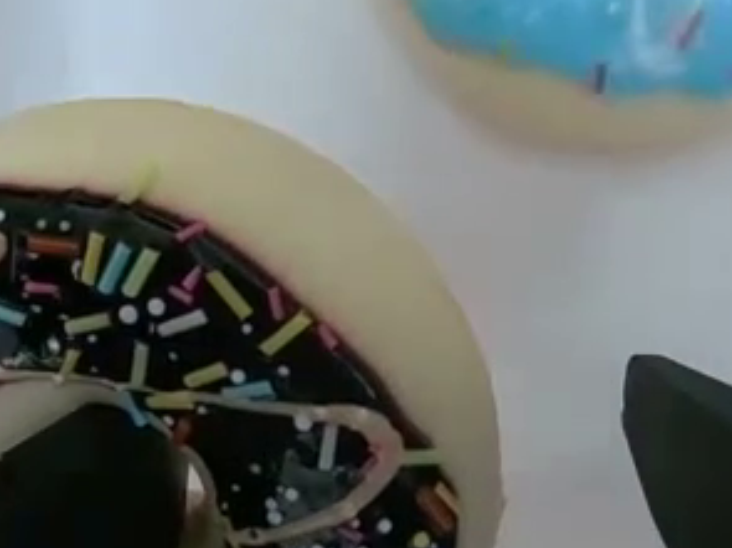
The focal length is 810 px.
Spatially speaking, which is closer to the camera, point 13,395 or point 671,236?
point 13,395

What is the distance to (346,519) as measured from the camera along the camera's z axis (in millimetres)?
81

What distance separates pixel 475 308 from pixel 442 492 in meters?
0.07

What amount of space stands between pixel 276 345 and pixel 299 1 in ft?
0.31

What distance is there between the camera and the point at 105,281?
7.5cm

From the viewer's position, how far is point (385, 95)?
5.84 inches

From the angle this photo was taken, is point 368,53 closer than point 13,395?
No

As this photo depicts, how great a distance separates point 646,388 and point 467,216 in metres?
0.05

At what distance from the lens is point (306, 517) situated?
0.267 feet

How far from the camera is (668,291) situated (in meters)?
0.14

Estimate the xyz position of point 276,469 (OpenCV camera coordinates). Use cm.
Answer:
(-0.9, 1.9, 7.9)

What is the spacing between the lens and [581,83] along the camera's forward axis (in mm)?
113

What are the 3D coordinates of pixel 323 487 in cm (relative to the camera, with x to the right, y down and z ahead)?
(-0.4, 2.1, 7.9)

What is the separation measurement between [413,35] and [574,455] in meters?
0.08

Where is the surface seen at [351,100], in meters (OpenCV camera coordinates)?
(-0.003, -0.033, 0.150)

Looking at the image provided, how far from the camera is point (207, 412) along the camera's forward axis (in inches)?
3.08

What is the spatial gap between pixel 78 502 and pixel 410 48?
10.3 cm

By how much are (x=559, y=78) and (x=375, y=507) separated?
68 mm

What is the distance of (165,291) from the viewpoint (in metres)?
0.07

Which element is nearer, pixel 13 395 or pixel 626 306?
pixel 13 395

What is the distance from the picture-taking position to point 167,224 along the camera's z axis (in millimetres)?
71
